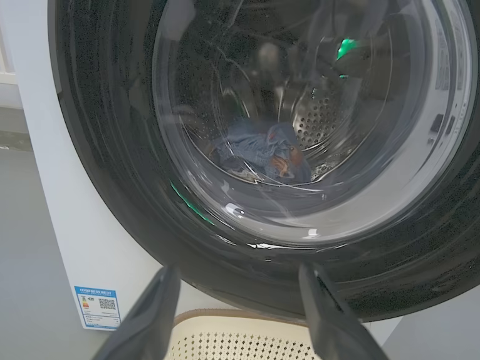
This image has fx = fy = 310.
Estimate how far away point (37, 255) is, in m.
0.65
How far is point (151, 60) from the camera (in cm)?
29.0
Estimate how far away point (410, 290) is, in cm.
31.6
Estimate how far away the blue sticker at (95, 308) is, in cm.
49.6
